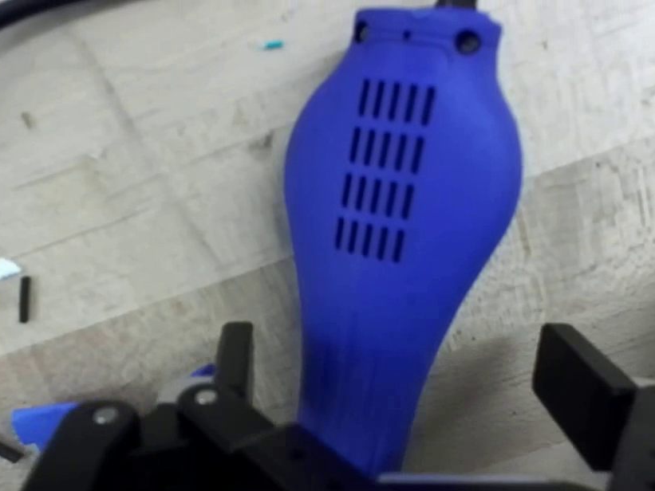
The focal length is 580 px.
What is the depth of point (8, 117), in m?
0.153
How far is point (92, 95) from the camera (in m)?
0.153
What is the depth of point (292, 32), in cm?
15.0
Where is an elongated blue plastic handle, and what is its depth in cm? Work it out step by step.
Pixel: (404, 162)
Edges: (285, 180), (481, 268)
Size in the image = sqrt((481 - 285)^2 + (268 - 180)^2) = 215 px
Actual size: about 5.1 cm
Depth = focal length * actual size / size in the image = 580 * 5.1 / 215 = 13.8 cm
